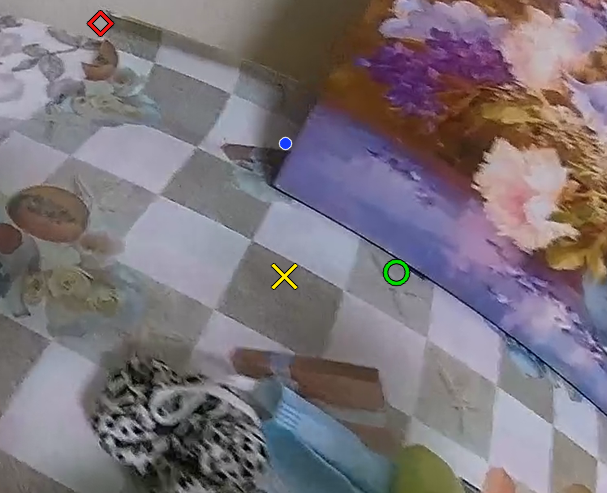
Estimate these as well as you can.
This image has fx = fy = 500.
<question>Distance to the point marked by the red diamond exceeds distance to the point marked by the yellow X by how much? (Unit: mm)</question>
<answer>98</answer>
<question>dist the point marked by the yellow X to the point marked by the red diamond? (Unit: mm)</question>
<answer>305</answer>
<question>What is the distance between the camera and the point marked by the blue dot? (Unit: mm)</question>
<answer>390</answer>
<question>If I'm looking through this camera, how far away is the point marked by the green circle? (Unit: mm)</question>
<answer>361</answer>
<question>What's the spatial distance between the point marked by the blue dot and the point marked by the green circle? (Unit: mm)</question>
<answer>129</answer>
